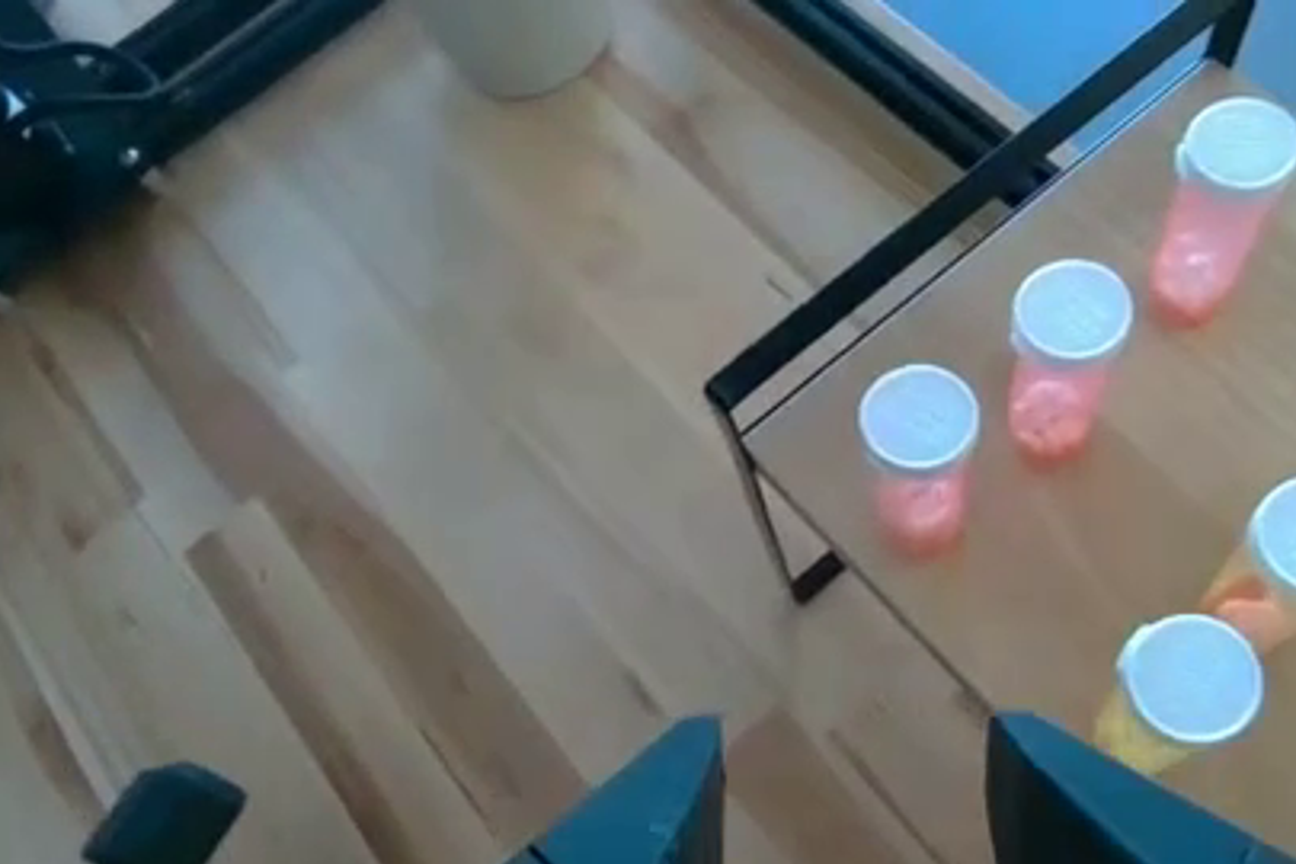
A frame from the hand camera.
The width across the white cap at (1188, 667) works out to 1 inch.
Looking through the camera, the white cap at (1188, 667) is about 8 inches away.
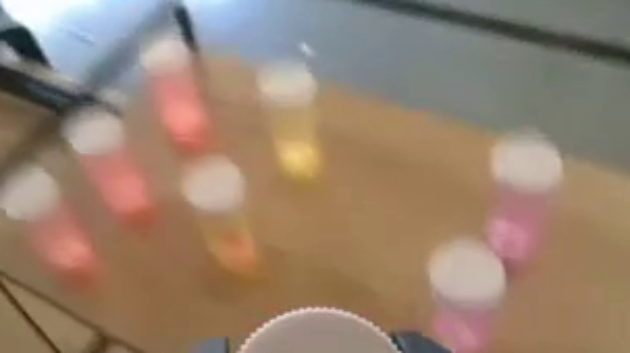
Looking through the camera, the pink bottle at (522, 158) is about 11 inches away.
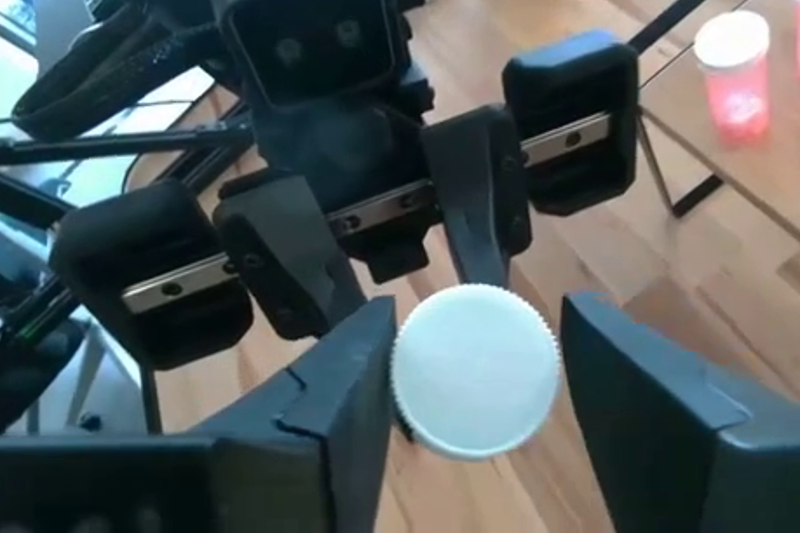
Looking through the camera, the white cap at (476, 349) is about 4 inches away.
